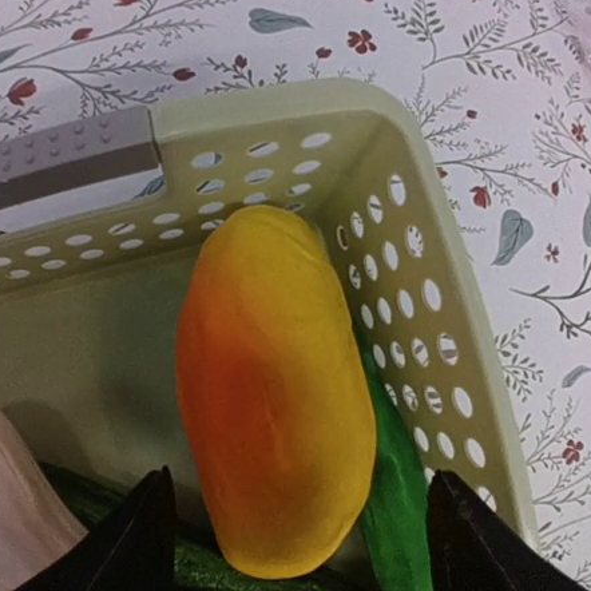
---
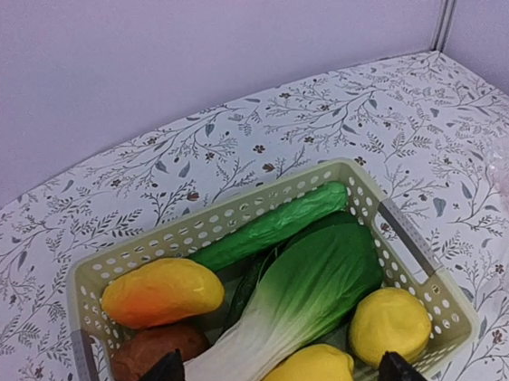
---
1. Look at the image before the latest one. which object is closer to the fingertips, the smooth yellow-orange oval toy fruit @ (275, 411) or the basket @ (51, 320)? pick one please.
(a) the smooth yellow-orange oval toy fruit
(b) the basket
(a)
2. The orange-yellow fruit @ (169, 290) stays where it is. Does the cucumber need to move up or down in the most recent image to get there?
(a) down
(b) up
(a)
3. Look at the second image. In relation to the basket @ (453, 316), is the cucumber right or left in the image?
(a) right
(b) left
(b)
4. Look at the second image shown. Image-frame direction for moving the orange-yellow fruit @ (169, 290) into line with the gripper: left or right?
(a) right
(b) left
(a)
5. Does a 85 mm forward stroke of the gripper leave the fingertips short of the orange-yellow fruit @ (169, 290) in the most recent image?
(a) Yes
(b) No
(a)
